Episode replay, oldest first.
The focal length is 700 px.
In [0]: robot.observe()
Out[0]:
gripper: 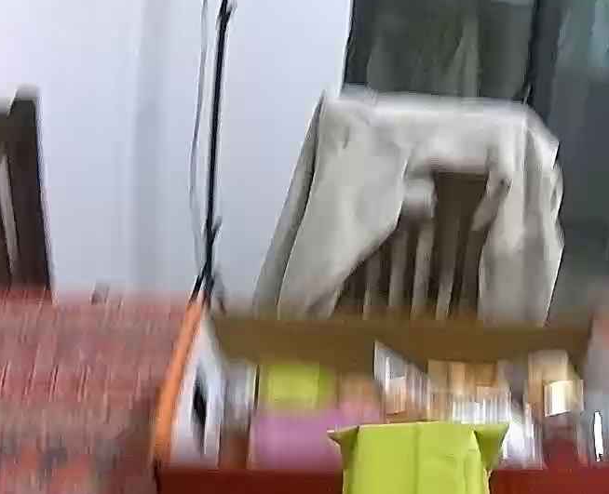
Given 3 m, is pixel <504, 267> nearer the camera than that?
Yep.
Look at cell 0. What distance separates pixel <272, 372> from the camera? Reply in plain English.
Depth: 0.52 m.
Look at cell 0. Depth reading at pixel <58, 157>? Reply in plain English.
About 1.40 m.
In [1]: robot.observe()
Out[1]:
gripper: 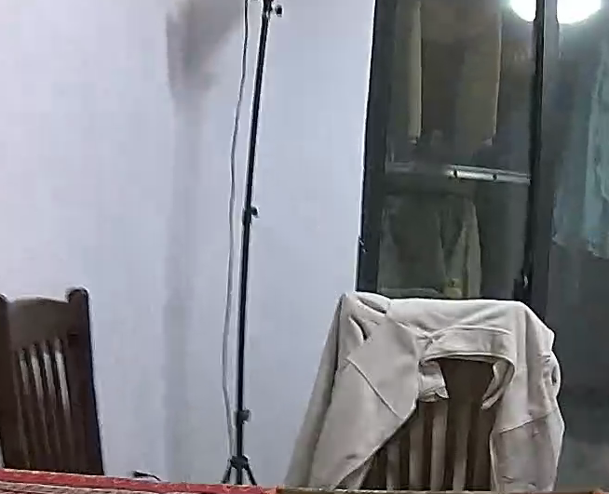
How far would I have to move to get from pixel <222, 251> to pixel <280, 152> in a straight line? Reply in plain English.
The distance is about 0.35 m.
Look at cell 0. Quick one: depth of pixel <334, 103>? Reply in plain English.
That's 1.34 m.
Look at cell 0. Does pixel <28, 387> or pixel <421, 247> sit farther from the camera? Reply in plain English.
It would be pixel <421, 247>.
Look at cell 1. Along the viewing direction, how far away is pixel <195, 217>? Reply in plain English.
Somewhere near 2.11 m.
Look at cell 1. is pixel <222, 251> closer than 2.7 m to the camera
Yep.
